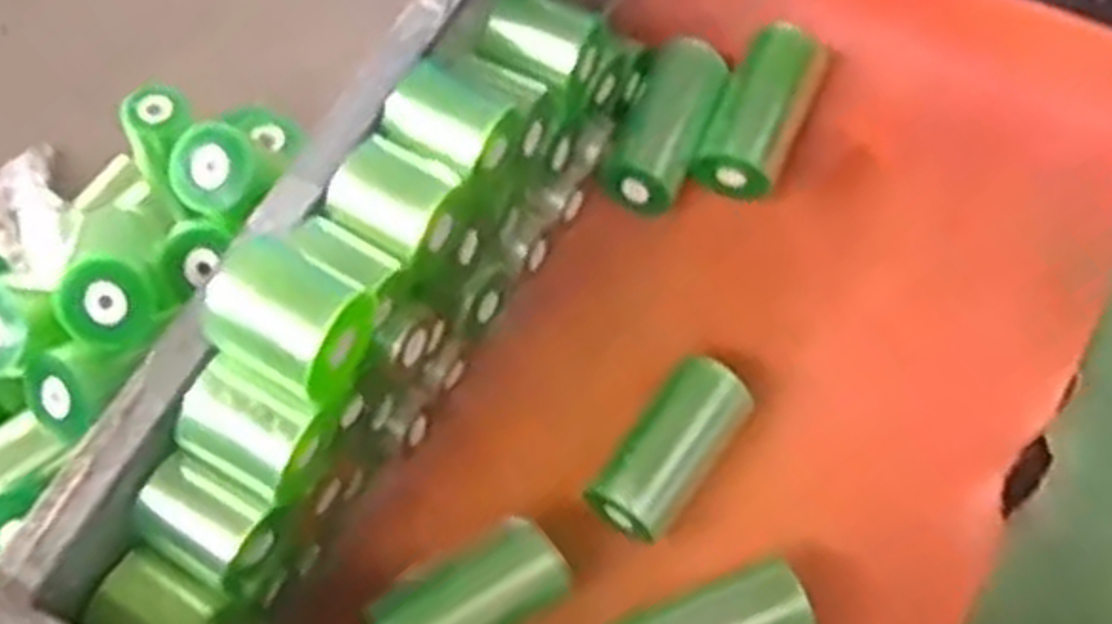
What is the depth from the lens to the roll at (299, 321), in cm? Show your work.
Opposite edges: (217, 271), (366, 364)
Real span across the view ≈ 9.4 cm
Span in the image = √((366 - 217)² + (364 - 271)²) = 176 px
Focal length ≈ 1180 px
Distance from the camera = focal length × real span / span in the image = 1180 × 9.4 / 176 = 63.0 cm
